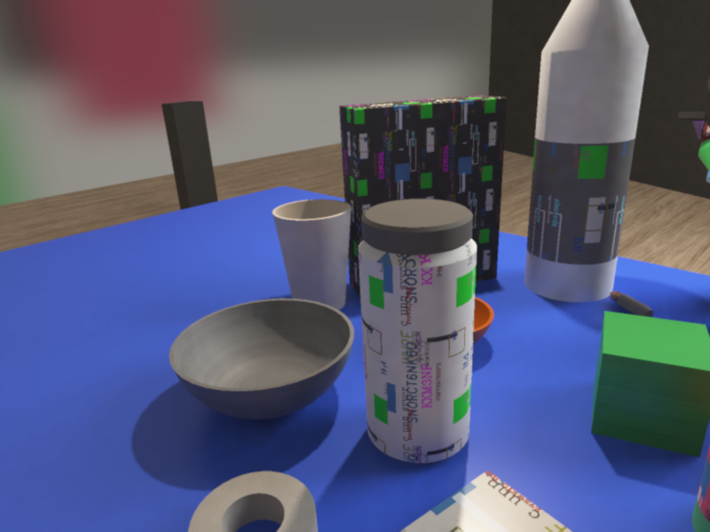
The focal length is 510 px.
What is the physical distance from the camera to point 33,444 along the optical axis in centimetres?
35.0

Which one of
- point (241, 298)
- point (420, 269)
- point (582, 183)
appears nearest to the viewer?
point (420, 269)

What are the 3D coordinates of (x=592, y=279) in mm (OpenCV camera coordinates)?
(231, 13, 499)

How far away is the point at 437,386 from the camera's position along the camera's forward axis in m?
0.288

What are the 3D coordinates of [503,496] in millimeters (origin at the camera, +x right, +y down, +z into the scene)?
(78, 122, 270)

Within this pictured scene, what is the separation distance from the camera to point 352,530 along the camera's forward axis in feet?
0.893

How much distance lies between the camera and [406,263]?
0.863ft

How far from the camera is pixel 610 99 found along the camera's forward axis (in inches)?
17.21

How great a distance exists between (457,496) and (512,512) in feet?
0.093

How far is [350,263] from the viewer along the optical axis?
1.849 feet

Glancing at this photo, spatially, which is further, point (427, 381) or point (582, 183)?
point (582, 183)

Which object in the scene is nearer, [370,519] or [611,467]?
[370,519]

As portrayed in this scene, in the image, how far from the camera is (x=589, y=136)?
0.450 meters

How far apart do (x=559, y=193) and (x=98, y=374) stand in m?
0.439

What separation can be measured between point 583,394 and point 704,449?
7.8 cm

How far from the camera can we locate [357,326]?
483 millimetres

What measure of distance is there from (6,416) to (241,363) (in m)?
0.174

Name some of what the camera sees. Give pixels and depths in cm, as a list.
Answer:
- jar [417, 326]: 27.4 cm
- bowl [263, 356]: 42.5 cm
- cube [652, 382]: 30.4 cm
- cup [315, 248]: 47.5 cm
